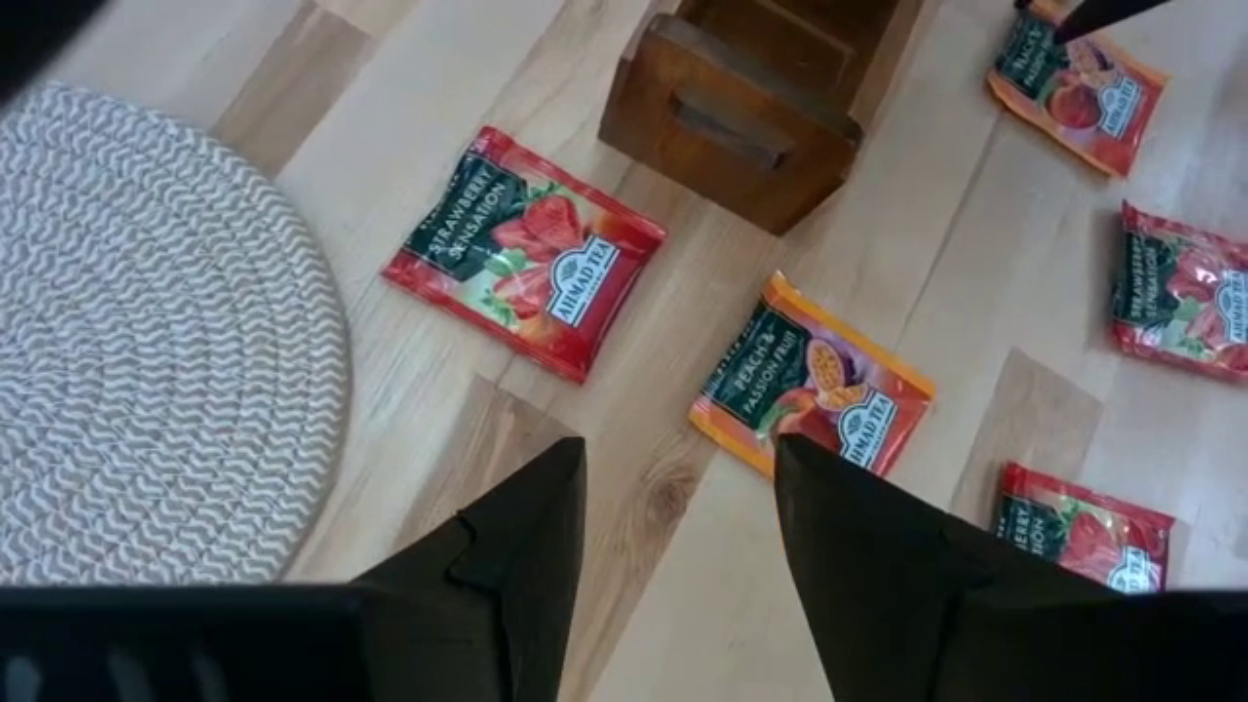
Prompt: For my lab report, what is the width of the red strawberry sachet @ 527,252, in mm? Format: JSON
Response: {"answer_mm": 70}

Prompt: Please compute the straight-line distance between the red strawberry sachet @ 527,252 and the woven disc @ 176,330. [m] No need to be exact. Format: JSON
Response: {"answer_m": 0.11}

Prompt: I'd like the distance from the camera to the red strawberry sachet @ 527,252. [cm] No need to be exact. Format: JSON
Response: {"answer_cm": 21}

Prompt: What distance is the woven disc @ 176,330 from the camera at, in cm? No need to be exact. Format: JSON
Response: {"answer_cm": 19}

